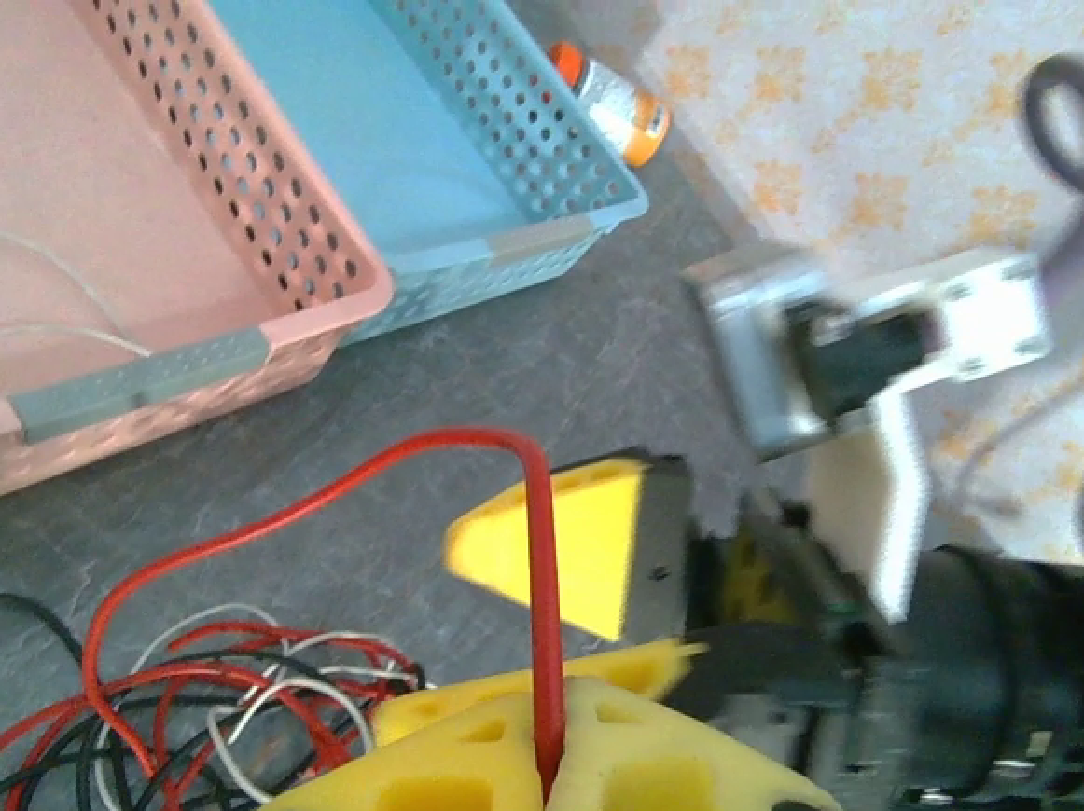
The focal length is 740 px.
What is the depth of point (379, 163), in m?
0.455
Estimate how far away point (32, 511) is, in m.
0.273
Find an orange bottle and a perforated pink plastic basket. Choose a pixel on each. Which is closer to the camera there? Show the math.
Orange bottle: pixel (637, 122), depth ≈ 57.4 cm
Perforated pink plastic basket: pixel (125, 144), depth ≈ 36.1 cm
Comparison: 36.1 < 57.4
Answer: perforated pink plastic basket
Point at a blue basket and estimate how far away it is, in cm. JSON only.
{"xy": [430, 107], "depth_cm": 50.6}
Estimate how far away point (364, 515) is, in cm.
34.4
